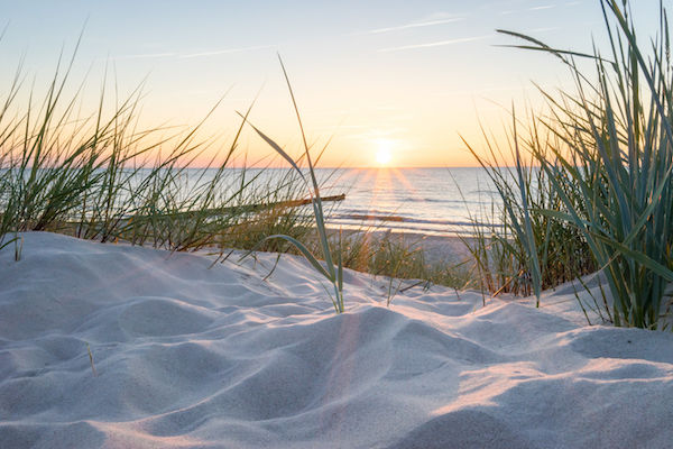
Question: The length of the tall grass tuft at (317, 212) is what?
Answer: About 2.3 feet, I think.

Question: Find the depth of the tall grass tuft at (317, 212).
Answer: That's 5.8 feet.

